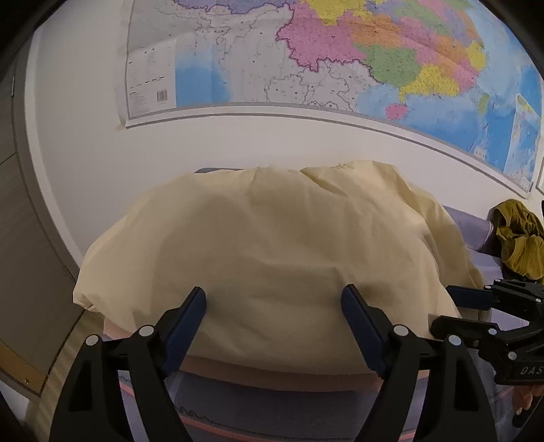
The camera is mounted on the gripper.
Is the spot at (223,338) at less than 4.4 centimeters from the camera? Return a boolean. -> false
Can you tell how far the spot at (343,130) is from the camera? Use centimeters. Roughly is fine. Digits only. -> 27
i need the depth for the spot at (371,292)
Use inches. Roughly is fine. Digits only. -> 4
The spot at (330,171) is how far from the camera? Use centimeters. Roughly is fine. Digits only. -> 21
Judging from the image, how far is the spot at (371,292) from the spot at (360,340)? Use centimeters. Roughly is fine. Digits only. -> 4
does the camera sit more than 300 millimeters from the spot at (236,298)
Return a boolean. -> false
